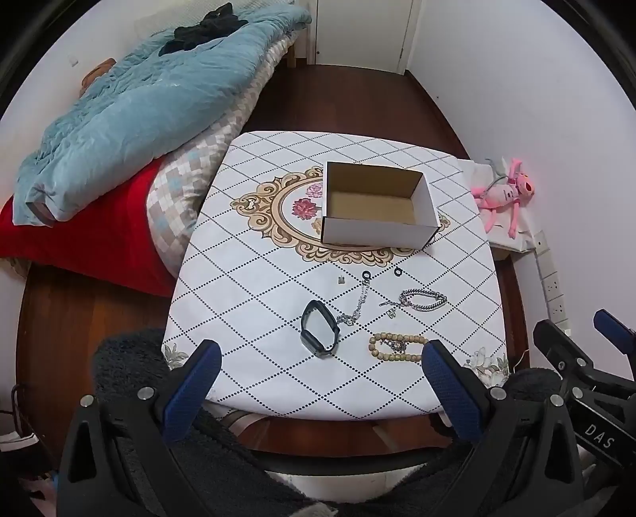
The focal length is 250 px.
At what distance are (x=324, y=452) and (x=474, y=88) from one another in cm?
182.1

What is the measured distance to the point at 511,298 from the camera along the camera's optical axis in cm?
80.5

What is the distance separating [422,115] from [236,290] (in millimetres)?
1763

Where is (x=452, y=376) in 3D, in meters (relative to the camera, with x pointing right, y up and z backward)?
(0.051, -0.041, -0.078)

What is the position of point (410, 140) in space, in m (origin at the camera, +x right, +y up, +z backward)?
(0.541, 0.772, -1.236)

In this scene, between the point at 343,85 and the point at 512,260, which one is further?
the point at 343,85

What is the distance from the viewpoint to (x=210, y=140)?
1.600 feet

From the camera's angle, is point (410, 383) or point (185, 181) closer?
point (410, 383)

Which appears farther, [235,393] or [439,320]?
[439,320]

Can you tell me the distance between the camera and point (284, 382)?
1.003 feet

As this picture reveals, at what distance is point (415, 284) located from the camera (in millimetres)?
372

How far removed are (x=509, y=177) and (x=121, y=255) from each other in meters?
1.301

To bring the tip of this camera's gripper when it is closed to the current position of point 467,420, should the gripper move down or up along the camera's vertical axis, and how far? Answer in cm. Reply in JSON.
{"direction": "down", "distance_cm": 1.8}

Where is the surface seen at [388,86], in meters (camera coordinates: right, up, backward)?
(0.578, 1.542, -1.557)

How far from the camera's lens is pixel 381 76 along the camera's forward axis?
1.650 metres

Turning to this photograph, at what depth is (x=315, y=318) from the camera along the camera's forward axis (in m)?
0.345

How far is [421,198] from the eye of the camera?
0.397 metres

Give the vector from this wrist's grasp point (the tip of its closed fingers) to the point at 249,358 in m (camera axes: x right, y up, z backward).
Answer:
(-0.098, -0.088, -0.186)

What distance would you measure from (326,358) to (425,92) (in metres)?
2.076

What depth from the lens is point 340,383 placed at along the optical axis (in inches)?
12.16

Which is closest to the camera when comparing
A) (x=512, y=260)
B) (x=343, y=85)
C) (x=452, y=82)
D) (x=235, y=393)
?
(x=235, y=393)

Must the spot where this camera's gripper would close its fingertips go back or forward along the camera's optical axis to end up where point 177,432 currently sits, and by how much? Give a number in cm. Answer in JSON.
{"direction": "back", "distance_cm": 7.2}

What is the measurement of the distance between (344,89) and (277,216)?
5.468ft

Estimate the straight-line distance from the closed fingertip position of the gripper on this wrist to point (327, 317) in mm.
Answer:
212

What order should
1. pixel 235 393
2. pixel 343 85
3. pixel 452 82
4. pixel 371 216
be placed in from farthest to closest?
pixel 343 85, pixel 452 82, pixel 371 216, pixel 235 393

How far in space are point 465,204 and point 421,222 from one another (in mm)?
162

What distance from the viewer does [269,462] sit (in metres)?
0.280
